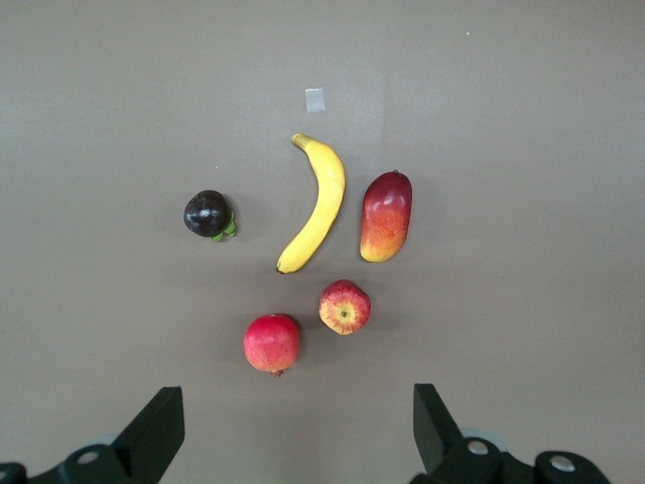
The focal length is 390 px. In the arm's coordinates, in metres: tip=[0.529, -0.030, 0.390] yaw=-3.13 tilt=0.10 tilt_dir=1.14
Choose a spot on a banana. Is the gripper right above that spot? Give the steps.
Banana: pixel (326, 161)
Going straight down, the gripper lands at: (330, 240)
Offset right in the picture ~ -0.003 m
Offset up in the picture ~ 0.108 m
Picture right, in the arm's axes = (cos(yaw), sin(yaw)) = (cos(-3.13), sin(-3.13)) = (-1.000, -0.012)
Picture up, in the arm's axes = (-sin(yaw), cos(yaw)) = (0.012, -1.000)
Move = offset right * picture right + offset up * picture up = -0.003 * (-1.000, -0.012) + 0.108 * (0.012, -1.000) = (0.004, -0.108) m
Goal = tip + move = (0.529, -0.030) + (0.004, -0.108) = (0.533, -0.138) m
Length of the move = sqrt(0.004**2 + (-0.108)**2) = 0.108 m
Lined up (within 0.02 m)? 0.108 >= 0.02, so no
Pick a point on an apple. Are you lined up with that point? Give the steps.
Apple: pixel (346, 305)
Going straight down, the gripper lands at: (330, 240)
Offset right in the picture ~ 0.021 m
Offset up in the picture ~ -0.076 m
Picture right, in the arm's axes = (cos(yaw), sin(yaw)) = (cos(-3.13), sin(-3.13)) = (-1.000, -0.012)
Picture up, in the arm's axes = (-sin(yaw), cos(yaw)) = (0.012, -1.000)
Move = offset right * picture right + offset up * picture up = 0.021 * (-1.000, -0.012) + (-0.076) * (0.012, -1.000) = (-0.022, 0.076) m
Goal = tip + move = (0.529, -0.030) + (-0.022, 0.076) = (0.507, 0.046) m
Length of the move = sqrt((-0.022)**2 + 0.076**2) = 0.079 m
Lined up (within 0.02 m)? 0.079 >= 0.02, so no
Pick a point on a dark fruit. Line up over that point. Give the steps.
Dark fruit: pixel (209, 217)
Going straight down, the gripper lands at: (330, 240)
Offset right in the picture ~ -0.155 m
Offset up in the picture ~ 0.041 m
Picture right, in the arm's axes = (cos(yaw), sin(yaw)) = (cos(-3.13), sin(-3.13)) = (-1.000, -0.012)
Picture up, in the arm's axes = (-sin(yaw), cos(yaw)) = (0.012, -1.000)
Move = offset right * picture right + offset up * picture up = -0.155 * (-1.000, -0.012) + 0.041 * (0.012, -1.000) = (0.155, -0.039) m
Goal = tip + move = (0.529, -0.030) + (0.155, -0.039) = (0.684, -0.069) m
Length of the move = sqrt(0.155**2 + (-0.039)**2) = 0.160 m
Lined up already (within 0.02 m)? 0.160 >= 0.02, so no
